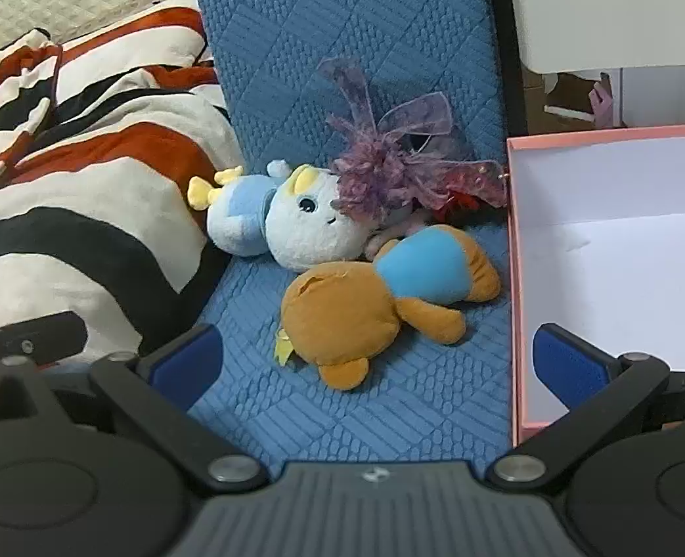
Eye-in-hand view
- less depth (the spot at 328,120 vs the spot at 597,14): spot at 597,14
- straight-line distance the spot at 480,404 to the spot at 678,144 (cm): 34
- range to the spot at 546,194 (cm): 50
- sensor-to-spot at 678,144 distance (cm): 42
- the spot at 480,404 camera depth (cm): 40
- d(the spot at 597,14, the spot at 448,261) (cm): 29
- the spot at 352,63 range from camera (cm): 51
